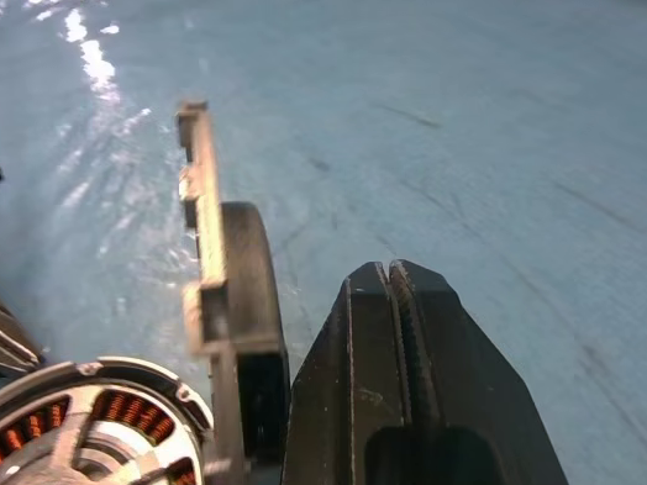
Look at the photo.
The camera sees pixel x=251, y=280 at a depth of 9 cm.
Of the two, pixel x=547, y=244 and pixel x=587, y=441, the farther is pixel x=547, y=244.
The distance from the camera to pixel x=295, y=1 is 38 cm.
